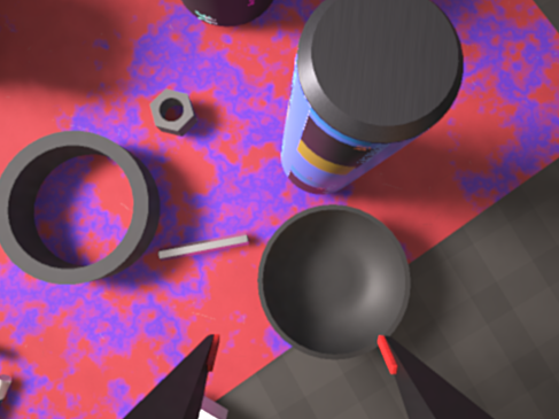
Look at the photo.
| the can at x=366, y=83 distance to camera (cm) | 10 |
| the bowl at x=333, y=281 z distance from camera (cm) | 23 |
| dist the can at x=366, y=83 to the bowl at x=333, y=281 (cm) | 15 |
